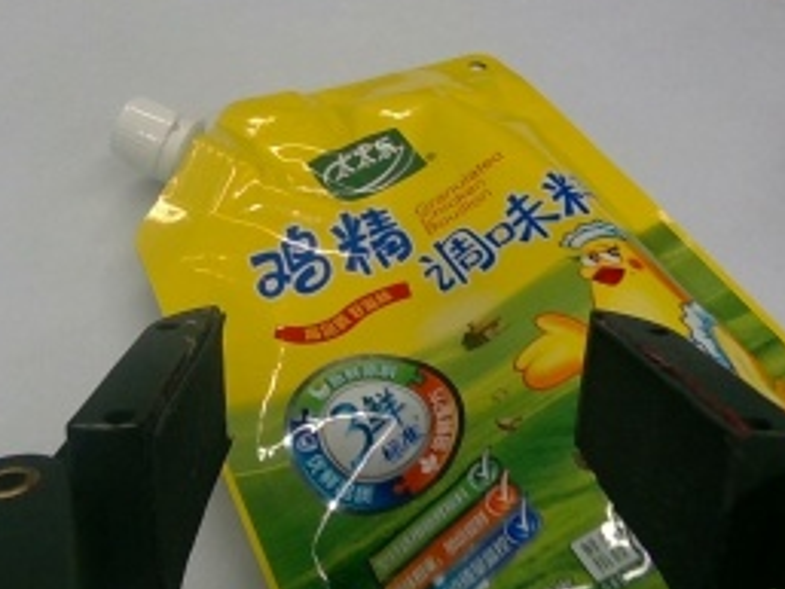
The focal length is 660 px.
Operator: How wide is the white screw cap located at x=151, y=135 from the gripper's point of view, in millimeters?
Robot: About 23mm across.
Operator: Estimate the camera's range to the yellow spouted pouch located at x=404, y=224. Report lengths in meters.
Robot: Somewhere near 0.192m.
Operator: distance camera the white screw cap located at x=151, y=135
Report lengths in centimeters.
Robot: I'd say 19.3cm.
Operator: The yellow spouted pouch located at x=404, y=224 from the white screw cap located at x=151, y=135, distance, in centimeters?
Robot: I'd say 7.9cm.
